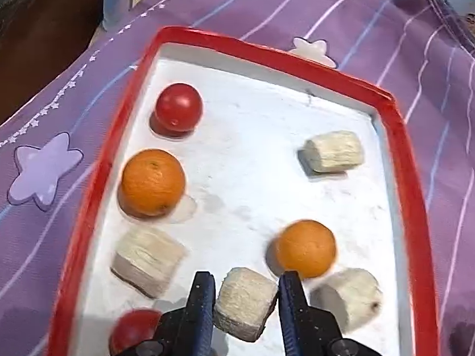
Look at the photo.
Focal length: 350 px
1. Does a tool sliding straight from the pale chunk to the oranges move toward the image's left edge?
Yes.
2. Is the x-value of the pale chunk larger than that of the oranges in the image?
Yes.
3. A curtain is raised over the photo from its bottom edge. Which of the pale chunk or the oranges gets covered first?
The pale chunk.
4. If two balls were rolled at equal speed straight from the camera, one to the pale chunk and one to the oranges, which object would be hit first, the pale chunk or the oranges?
The pale chunk.
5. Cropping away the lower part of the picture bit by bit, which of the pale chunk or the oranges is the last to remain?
The oranges.
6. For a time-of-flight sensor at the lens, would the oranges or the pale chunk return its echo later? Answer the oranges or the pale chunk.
The oranges.
